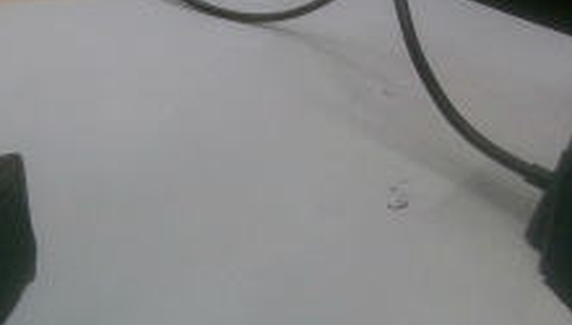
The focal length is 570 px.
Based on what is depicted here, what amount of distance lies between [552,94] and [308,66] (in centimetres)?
19.3

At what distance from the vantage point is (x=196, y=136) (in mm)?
292

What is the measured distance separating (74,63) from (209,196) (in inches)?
5.76

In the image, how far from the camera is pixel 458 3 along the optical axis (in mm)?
638

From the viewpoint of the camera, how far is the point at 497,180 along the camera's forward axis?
316mm

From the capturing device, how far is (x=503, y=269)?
253 millimetres

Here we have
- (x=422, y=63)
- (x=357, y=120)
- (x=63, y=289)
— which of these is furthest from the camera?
(x=357, y=120)

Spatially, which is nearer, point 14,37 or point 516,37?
point 14,37

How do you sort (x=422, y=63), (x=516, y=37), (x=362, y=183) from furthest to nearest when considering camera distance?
1. (x=516, y=37)
2. (x=422, y=63)
3. (x=362, y=183)

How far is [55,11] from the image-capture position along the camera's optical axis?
1.292 feet

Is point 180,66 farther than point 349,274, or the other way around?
point 180,66

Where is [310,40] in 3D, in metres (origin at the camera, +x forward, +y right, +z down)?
(0.444, 0.018, -0.096)

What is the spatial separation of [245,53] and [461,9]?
1.047 ft

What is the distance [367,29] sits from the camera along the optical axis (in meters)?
0.50

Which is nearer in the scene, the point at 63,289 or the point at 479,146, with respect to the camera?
the point at 63,289

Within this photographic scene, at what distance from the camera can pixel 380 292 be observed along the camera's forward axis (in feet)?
0.74

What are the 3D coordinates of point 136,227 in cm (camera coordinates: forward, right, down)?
(22.4, -6.1, 2.6)

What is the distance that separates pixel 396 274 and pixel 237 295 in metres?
0.07

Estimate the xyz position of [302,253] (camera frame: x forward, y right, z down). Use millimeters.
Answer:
(233, 6, 37)

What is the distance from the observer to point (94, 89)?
0.31m

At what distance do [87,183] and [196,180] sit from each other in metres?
0.05

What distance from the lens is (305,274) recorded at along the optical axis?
22.3 cm

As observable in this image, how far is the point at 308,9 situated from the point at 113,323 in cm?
31.8
